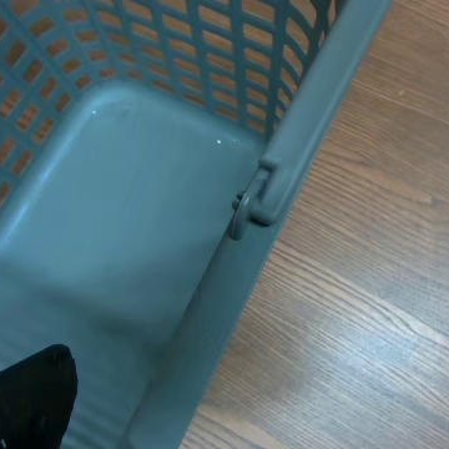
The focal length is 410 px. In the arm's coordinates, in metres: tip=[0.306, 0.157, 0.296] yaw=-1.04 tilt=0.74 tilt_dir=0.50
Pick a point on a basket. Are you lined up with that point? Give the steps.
Basket: at (105, 125)
Going straight down, the gripper lands at: (274, 349)
Error right in the picture ≈ -0.179 m
Error up in the picture ≈ 0.221 m
Picture right, in the arm's axes = (cos(yaw), sin(yaw)) = (cos(-1.04), sin(-1.04)) = (0.506, -0.862)
Picture up, in the arm's axes = (-sin(yaw), cos(yaw)) = (0.862, 0.506)
Move = error right × picture right + error up × picture up = -0.179 × (0.506, -0.862) + 0.221 × (0.862, 0.506) = (0.100, 0.266) m
Target = tip + move = (0.306, 0.157) + (0.100, 0.266) = (0.406, 0.423) m
Distance to move = √(0.100² + 0.266²) = 0.284 m
Lined up (within 0.02 m)? 0.284 ≥ 0.02, so no
